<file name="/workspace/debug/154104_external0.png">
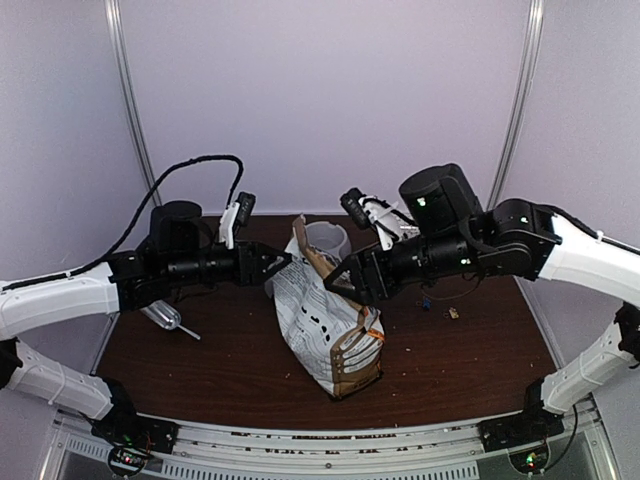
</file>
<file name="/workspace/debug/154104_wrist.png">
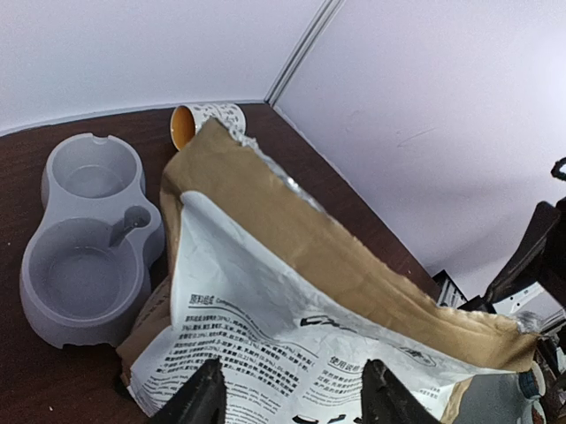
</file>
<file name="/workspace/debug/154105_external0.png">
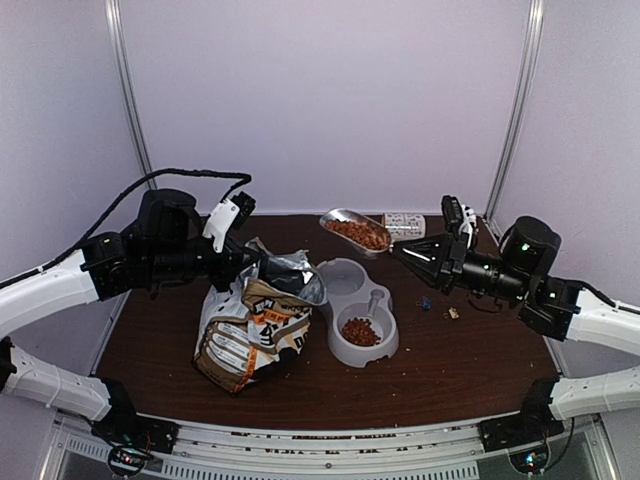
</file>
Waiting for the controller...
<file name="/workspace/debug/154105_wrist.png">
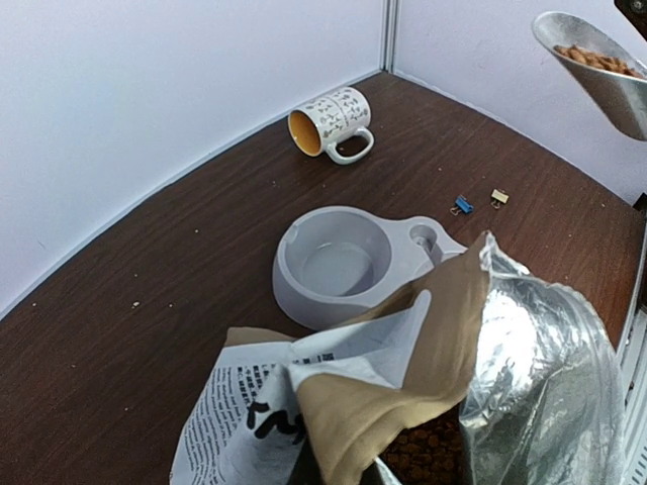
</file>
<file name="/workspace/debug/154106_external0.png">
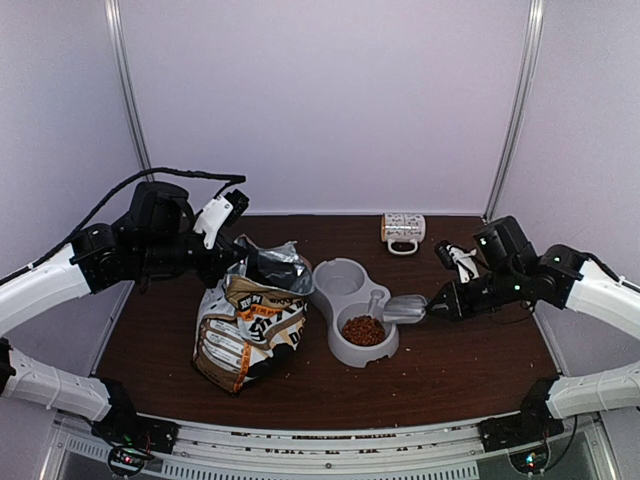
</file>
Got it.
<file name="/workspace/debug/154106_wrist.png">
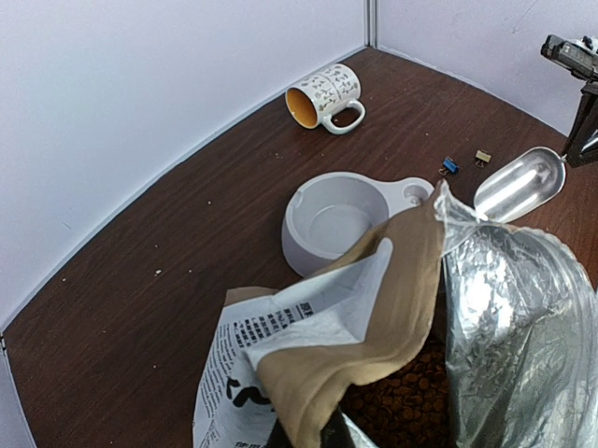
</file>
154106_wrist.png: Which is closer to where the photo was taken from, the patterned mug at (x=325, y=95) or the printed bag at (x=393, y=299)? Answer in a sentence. Checking the patterned mug at (x=325, y=95) against the printed bag at (x=393, y=299), the one with less depth is the printed bag.
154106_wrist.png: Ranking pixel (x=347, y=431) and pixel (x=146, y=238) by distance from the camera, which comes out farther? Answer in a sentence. From the camera's viewpoint, the farther of pixel (x=347, y=431) and pixel (x=146, y=238) is pixel (x=146, y=238).
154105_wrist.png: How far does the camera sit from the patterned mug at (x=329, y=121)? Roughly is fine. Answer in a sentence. The distance between the lens and the patterned mug at (x=329, y=121) is 504 millimetres.
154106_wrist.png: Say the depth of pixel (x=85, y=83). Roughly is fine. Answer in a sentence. In camera coordinates, pixel (x=85, y=83) has a depth of 369 millimetres.
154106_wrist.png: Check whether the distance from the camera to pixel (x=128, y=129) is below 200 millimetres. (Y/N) N
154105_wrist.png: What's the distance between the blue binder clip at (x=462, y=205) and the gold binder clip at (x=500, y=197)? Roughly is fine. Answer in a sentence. The estimated distance from the gold binder clip at (x=500, y=197) to the blue binder clip at (x=462, y=205) is 77 millimetres.
